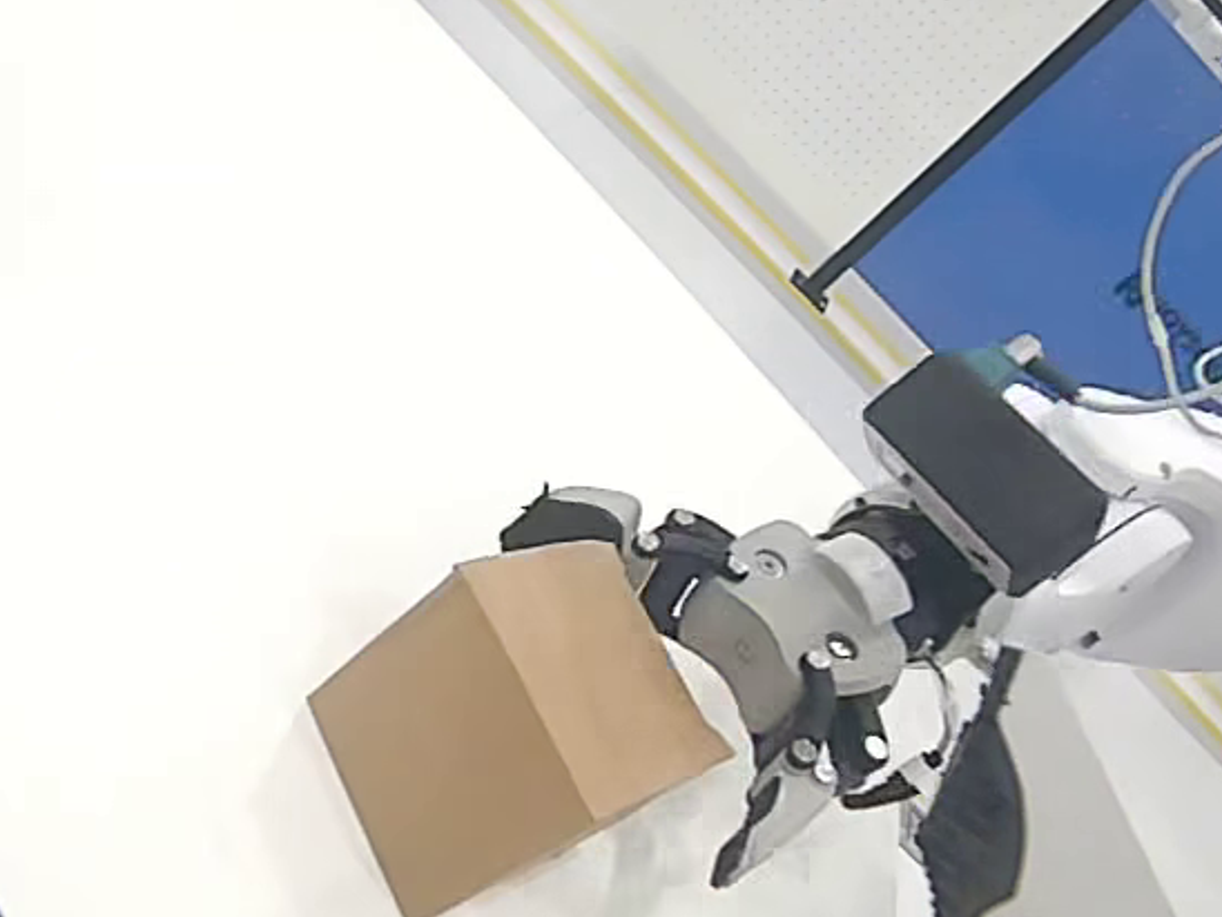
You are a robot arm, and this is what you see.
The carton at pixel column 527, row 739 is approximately 0.105 m in width.
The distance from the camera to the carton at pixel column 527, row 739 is 0.286 m.
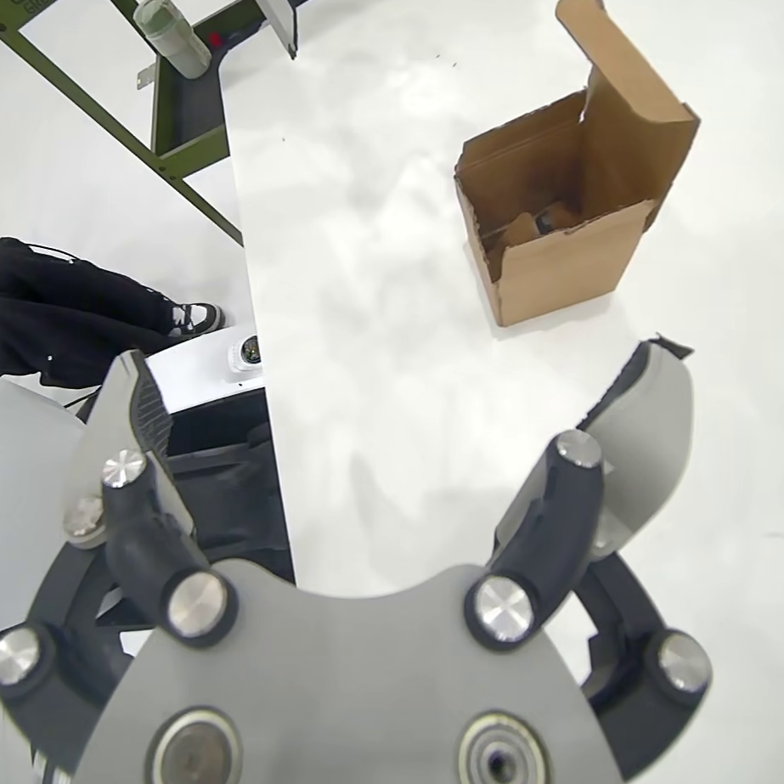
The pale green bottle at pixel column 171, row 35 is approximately 0.082 m in width.
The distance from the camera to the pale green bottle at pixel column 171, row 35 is 0.724 m.
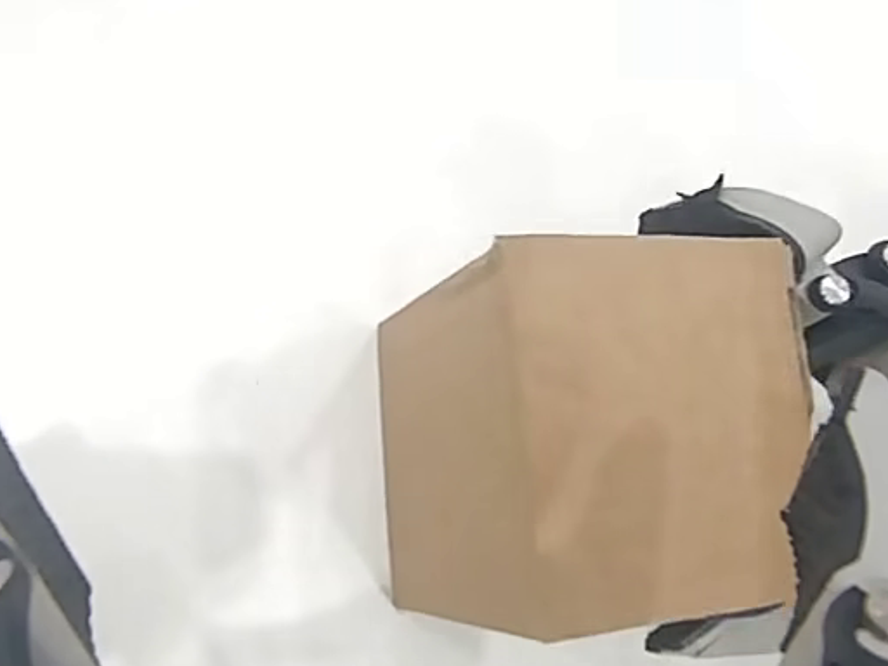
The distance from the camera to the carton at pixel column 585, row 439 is 0.168 m.
